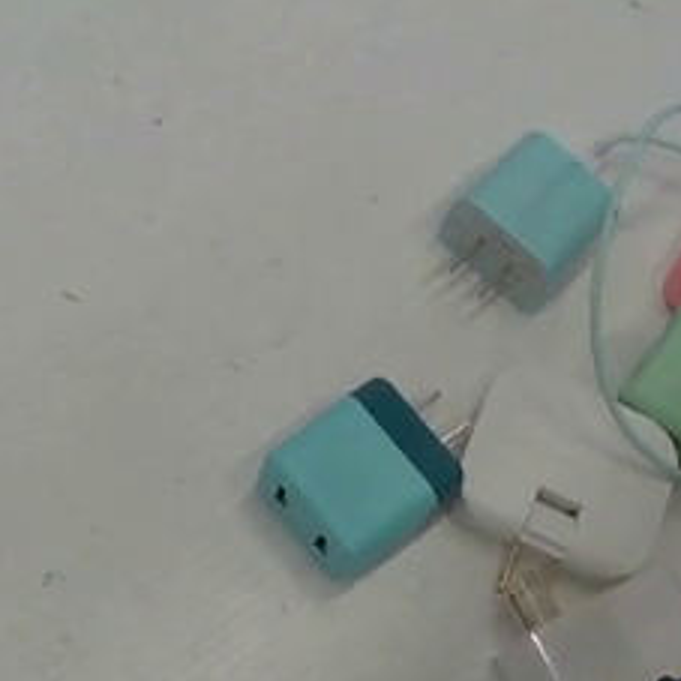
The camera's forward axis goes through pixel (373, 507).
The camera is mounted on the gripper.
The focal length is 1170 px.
What is the camera-relative position of the teal adapter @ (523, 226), in cm, with the axes x right, y down, z forward? (4.8, -9.0, 37.3)
Assuming the axes x right, y down, z forward, what is the location of the teal USB plug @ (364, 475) in cm relative to the camera? (-0.3, -0.9, 32.8)
